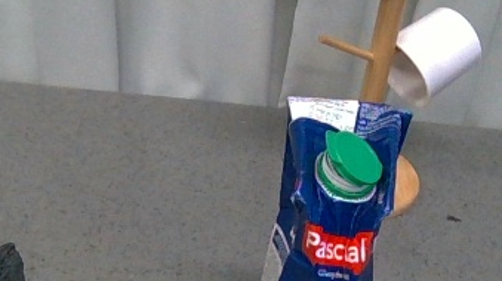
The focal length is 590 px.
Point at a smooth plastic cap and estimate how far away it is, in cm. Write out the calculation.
Position in the image: (354, 160)
Edge pixels: (327, 132), (376, 181)
Size in the image = √((376 - 327)² + (181 - 132)²) = 69 px
True size ≈ 3.4 cm
Depth = focal length × true size / size in the image = 590 × 3.4 / 69 = 29.1 cm
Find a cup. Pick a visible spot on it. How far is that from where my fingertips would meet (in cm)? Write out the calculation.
Where the fingertips would meet: at (271, 266), depth ≈ 10.2 cm
Cup: at (437, 46), depth ≈ 51.5 cm
Ahead = object depth - fingertip depth = 51.5 - 10.2 = 41.3 cm
Right of the fingertips ≈ 18.7 cm
Down from the fingertips ≈ -11.7 cm
Total distance = √(ahead² + right² + down²) = √(41.3² + 18.7² + (-11.7)²) = 46.8 cm
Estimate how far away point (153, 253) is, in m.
0.500
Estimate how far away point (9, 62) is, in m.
0.733
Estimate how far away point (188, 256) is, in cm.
49.9
